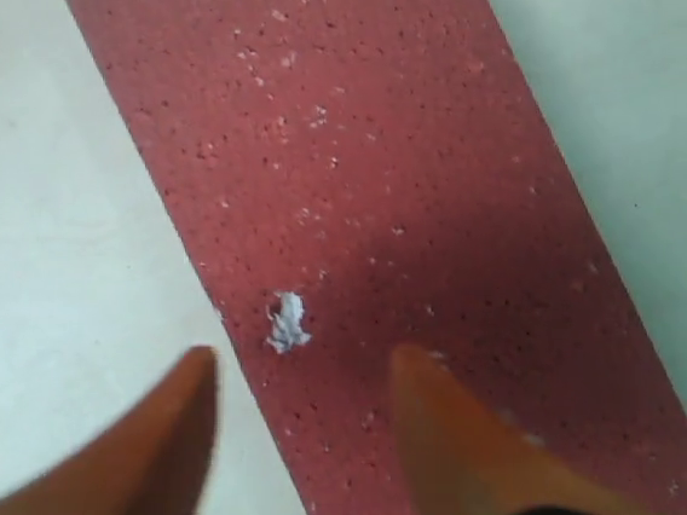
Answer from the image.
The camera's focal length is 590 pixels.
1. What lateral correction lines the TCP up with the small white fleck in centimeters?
0.5cm left
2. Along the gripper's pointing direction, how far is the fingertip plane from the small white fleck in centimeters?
4.8cm
